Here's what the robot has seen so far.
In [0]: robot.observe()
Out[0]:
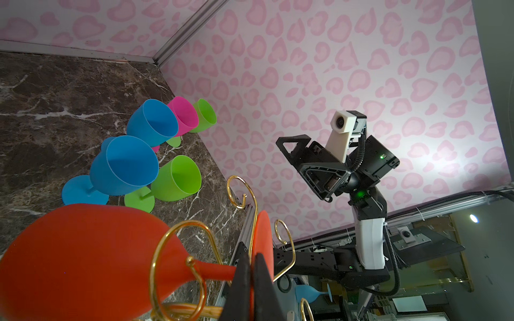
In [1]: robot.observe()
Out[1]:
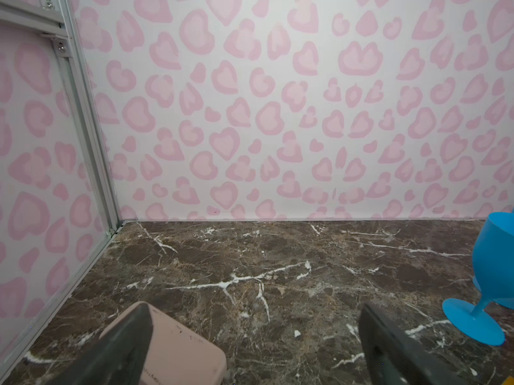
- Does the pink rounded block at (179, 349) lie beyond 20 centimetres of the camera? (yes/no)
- Yes.
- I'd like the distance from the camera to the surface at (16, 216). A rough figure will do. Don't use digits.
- Thirty-three centimetres.
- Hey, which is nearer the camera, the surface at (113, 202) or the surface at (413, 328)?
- The surface at (413, 328).
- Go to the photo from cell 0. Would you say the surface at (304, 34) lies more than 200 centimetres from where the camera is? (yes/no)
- No.
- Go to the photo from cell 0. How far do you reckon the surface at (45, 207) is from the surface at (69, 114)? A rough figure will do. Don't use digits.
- Nineteen centimetres.
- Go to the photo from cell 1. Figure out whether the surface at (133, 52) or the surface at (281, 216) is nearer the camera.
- The surface at (133, 52).
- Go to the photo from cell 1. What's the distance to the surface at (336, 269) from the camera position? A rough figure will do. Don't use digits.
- Forty-four centimetres.
